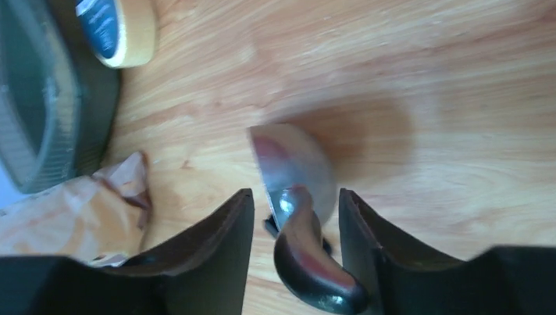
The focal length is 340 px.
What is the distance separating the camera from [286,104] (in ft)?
0.890

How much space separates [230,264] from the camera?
0.104 meters

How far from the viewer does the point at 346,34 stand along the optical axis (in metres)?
0.219

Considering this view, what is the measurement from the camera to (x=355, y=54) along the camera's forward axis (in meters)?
0.218

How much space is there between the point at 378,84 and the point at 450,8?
0.192 ft

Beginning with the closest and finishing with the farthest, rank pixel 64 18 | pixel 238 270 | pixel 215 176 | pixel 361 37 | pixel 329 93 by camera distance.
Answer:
pixel 238 270, pixel 361 37, pixel 329 93, pixel 215 176, pixel 64 18

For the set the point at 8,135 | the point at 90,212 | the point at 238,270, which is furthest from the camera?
the point at 8,135

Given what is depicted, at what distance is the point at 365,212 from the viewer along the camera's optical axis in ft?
0.363

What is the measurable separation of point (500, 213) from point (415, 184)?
5.0cm

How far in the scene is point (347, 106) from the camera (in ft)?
0.766

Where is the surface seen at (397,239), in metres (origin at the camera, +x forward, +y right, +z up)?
(0.087, 0.032, -0.022)

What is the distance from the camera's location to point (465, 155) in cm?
18.8

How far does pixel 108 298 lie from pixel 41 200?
477mm

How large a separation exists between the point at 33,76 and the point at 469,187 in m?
0.754

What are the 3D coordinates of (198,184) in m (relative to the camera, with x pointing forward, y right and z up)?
(0.400, -0.093, -0.031)

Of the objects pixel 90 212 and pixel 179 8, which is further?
pixel 90 212

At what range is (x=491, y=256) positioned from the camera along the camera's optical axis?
0.037 meters

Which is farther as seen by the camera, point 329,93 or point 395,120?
point 329,93

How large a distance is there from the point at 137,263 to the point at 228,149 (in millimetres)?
273

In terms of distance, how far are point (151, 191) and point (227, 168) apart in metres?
0.201

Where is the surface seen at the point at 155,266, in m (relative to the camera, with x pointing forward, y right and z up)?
(0.068, -0.024, -0.022)

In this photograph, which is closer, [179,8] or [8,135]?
[179,8]

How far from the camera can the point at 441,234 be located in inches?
8.33
